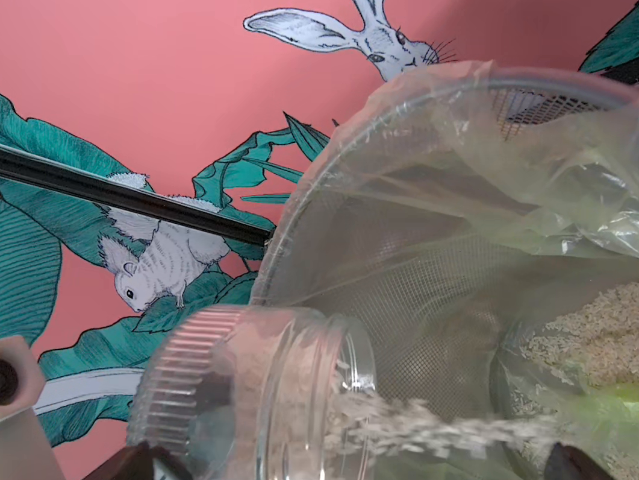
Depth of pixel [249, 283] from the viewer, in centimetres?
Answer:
87.5 centimetres
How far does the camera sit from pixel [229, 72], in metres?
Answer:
0.460 metres
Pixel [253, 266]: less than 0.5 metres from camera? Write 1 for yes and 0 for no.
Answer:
0
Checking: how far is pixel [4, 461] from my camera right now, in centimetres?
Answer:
16.1 centimetres
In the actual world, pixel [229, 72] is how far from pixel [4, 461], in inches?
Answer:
15.4 inches
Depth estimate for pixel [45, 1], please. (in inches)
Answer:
15.7 inches
